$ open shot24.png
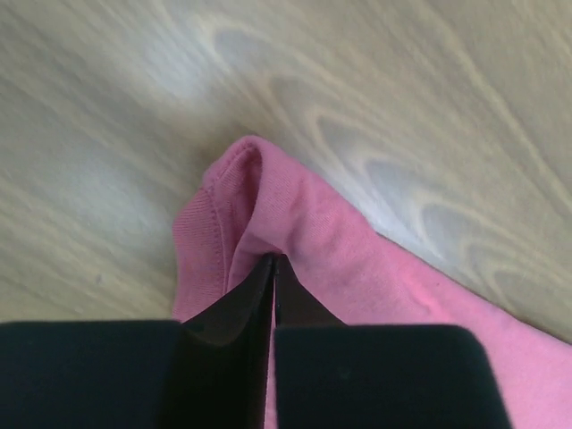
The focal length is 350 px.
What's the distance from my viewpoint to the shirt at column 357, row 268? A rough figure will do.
It's about 156 mm away.
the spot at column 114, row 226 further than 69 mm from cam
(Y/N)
Y
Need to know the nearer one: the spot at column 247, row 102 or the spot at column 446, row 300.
The spot at column 247, row 102 is nearer the lens.
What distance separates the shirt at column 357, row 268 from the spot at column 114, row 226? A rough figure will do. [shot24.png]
Somewhere around 103 mm.
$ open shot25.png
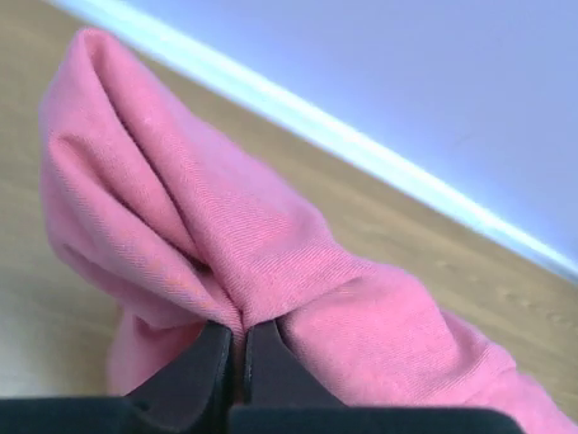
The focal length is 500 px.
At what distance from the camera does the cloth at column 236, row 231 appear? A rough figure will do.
127 mm or so.
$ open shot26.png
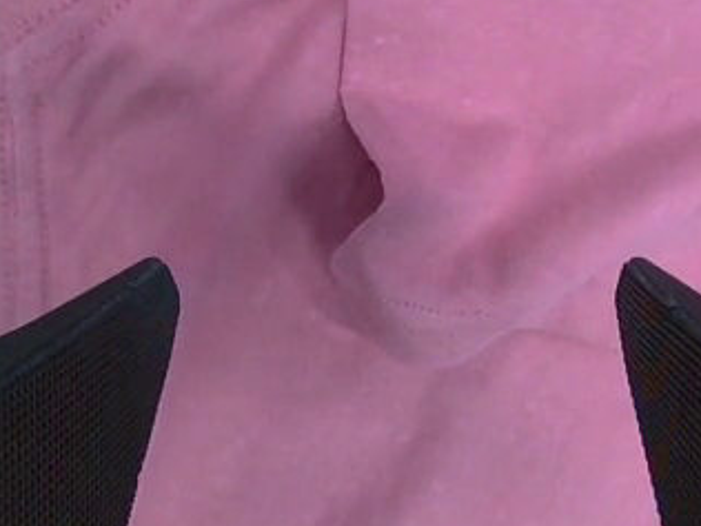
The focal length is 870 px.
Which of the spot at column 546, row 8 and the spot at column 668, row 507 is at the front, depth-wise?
The nearer one is the spot at column 668, row 507.
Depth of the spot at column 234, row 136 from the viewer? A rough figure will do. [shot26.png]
Roughly 213 mm.
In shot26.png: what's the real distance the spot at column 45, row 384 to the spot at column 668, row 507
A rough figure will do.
83 mm
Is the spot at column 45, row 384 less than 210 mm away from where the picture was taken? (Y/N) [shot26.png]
Y
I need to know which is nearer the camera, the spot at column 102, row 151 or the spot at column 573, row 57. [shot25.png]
Going with the spot at column 102, row 151.
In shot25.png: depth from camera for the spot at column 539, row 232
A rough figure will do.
That's 630 mm.
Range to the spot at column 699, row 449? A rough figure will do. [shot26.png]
It's 106 mm away.
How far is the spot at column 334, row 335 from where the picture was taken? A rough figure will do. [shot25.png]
That's 132 mm.
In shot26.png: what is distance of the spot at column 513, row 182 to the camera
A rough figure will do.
I'd estimate 221 mm.
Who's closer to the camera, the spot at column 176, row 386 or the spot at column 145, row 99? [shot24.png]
The spot at column 176, row 386 sits closer.
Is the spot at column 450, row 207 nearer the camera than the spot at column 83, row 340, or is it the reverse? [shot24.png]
Closer: the spot at column 83, row 340
